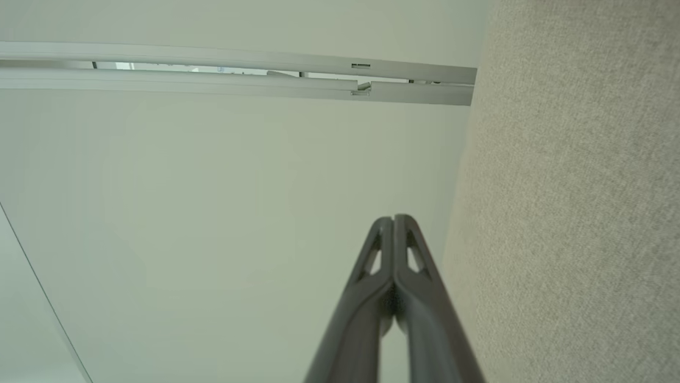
**Question:** Identify whichever of the surface at (562, 136) and the surface at (466, 46) lies farther from the camera.
**Answer:** the surface at (466, 46)

**Question:** Give the depth of the surface at (1, 47) relative to the camera. Answer in centimetres.
**Answer:** 68.8 centimetres

**Question:** Q: distance between the surface at (93, 311) and the surface at (466, 46)? Answer in centimetres.
**Answer:** 110.3 centimetres

**Question:** Using depth, how far is the surface at (562, 136) from the surface at (154, 306)? Answer in centimetres.
**Answer:** 103.5 centimetres

**Question:** Hey, which is nearer the camera, the surface at (321, 113) or the surface at (154, 306)?
**Answer:** the surface at (321, 113)

**Question:** The surface at (93, 311) is how far from the camera? Answer in centimetres.
**Answer:** 99.3 centimetres

**Question:** depth from camera for the surface at (586, 18)
Answer in centimetres.
**Answer:** 18.5 centimetres

